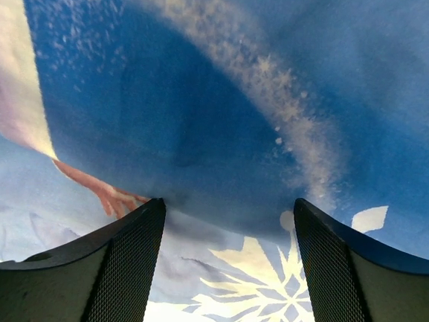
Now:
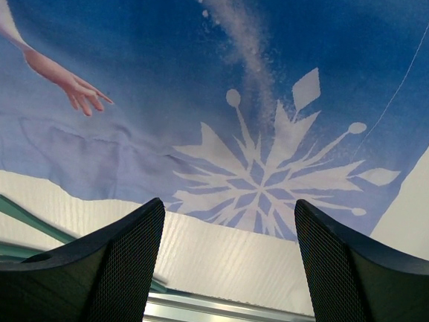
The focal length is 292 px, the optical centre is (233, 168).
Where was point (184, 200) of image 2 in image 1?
[203, 303]
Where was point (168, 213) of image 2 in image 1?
[183, 312]
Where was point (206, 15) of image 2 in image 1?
[279, 142]
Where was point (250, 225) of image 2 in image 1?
out of view
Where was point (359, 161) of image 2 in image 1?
hidden
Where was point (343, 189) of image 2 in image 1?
hidden
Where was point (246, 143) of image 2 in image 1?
[289, 256]
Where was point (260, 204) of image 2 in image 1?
[286, 314]
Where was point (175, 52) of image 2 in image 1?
[236, 173]
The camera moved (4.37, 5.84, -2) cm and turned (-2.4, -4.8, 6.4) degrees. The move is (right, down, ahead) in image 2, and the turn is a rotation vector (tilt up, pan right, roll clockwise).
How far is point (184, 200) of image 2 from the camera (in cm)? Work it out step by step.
Same point in image 1: (203, 303)
Lens distortion: small
Corrected for the turn = (203, 303) rotated by (2.4, 4.8, -6.4) degrees = (242, 289)
Disparity in y = 289 − 200 = 89 px
Pixels from centre = 289 − 168 = 121 px
Depth = (focal length × move down − pixels from centre × move ahead) ÷ disparity = (292 × 5.84 − 121 × (-2)) ÷ 89 = (1705.28 − (-242)) ÷ 89 = 1947.28 ÷ 89 = 21.9 cm
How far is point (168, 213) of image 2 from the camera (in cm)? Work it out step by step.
Same point in image 1: (183, 312)
Lens distortion: small
Corrected for the turn = (183, 312) rotated by (2.4, 4.8, -6.4) degrees = (224, 299)
Disparity in y = 299 − 213 = 86 px
Pixels from centre = 299 − 168 = 131 px
Depth = (focal length × move down − pixels from centre × move ahead) ÷ disparity = (292 × 5.84 − 131 × (-2)) ÷ 86 = (1705.28 − (-262)) ÷ 86 = 1967.28 ÷ 86 = 22.9 cm
